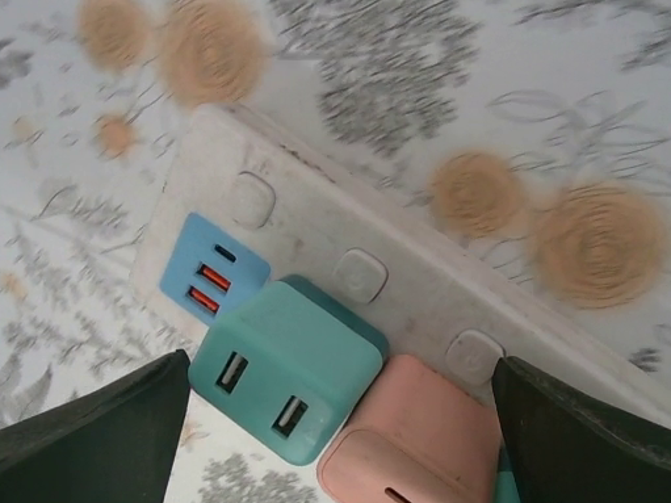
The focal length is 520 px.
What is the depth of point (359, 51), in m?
0.166
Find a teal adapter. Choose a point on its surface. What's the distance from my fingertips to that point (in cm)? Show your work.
Where the fingertips would meet: pixel (339, 366), depth ≈ 14.9 cm
Teal adapter: pixel (288, 361), depth ≈ 12.5 cm
Ahead = object depth − fingertip depth = 12.5 − 14.9 = -2.4 cm
Right of the fingertips ≈ -1.2 cm
Down from the fingertips ≈ -0.4 cm
Straight-line distance = √(ahead² + right² + down²) = √((-2.4)² + (-1.2)² + (-0.4)²) = 2.7 cm
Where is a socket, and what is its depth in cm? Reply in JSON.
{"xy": [288, 202], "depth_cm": 15.5}
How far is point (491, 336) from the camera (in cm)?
14.7
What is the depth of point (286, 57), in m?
0.174
